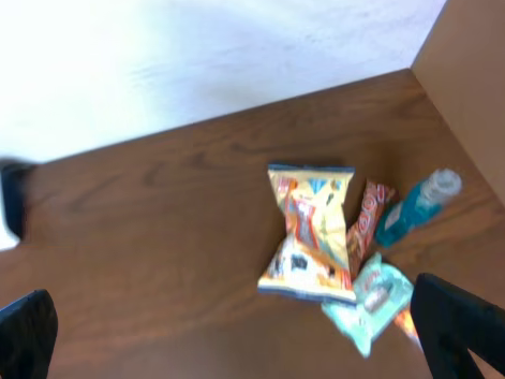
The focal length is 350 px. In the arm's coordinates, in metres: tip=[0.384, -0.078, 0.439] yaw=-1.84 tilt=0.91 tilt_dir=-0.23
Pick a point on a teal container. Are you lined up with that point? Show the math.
Teal container: at (437, 189)
Where the gripper would land if it went straight down: (241, 354)
Gap right in the picture: about 0.236 m
Gap up in the picture: about 0.172 m
Picture right, in the arm's axes = (cos(yaw), sin(yaw)) = (cos(-1.84), sin(-1.84)) = (-0.266, -0.964)
Picture up, in the arm's axes = (-sin(yaw), cos(yaw)) = (0.964, -0.266)
Move = gap right * picture right + gap up * picture up = 0.236 * (-0.266, -0.964) + 0.172 * (0.964, -0.266) = (0.103, -0.273) m
Target = tip + move = (0.384, -0.078) + (0.103, -0.273) = (0.487, -0.351) m
Distance to move = sqrt(0.103^2 + (-0.273)^2) = 0.292 m
Lined up (within 0.02 m)? 0.292 >= 0.02, so no
